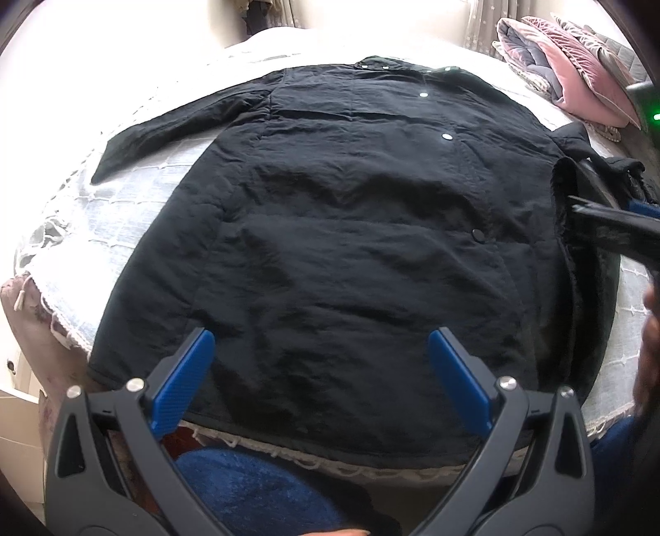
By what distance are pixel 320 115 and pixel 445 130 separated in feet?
0.58

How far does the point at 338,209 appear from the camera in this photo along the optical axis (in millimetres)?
212

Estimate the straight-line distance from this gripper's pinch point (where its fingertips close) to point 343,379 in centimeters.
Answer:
3.7

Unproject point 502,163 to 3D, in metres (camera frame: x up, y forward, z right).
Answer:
(0.134, 0.256, 0.243)

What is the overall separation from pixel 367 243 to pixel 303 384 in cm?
11.2

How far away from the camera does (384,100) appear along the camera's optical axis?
1.117 ft

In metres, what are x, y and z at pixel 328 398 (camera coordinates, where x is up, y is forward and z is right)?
(-0.078, 0.134, 0.005)

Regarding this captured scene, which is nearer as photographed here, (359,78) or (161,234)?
(161,234)

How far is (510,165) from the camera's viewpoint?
254 mm

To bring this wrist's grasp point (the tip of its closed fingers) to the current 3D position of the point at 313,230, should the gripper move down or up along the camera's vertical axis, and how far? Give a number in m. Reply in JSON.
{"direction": "up", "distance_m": 0.062}

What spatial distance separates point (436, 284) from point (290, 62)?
732 millimetres

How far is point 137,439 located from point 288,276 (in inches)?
5.73

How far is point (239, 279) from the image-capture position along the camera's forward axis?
180 mm

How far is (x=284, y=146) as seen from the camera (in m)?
0.27

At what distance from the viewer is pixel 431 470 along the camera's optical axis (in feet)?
0.34

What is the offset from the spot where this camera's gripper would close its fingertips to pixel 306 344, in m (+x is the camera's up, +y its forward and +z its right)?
(-0.015, 0.022, -0.008)

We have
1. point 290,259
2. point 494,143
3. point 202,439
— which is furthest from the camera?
point 494,143

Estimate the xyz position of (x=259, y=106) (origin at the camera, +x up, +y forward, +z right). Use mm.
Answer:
(246, 335, -93)

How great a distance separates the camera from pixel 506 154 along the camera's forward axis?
10.55 inches

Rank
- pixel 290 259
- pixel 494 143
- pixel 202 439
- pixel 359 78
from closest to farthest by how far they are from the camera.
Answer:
1. pixel 202 439
2. pixel 290 259
3. pixel 494 143
4. pixel 359 78

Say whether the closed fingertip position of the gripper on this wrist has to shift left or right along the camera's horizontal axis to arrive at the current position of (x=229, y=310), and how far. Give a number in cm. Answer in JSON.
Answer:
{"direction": "left", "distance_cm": 6.2}

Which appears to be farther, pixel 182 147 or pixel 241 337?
pixel 182 147

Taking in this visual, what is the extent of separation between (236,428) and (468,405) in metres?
0.13

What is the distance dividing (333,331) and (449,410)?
9.1 centimetres

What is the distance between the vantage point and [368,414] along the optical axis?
0.416 feet

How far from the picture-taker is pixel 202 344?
0.10 meters

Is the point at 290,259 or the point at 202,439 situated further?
the point at 290,259
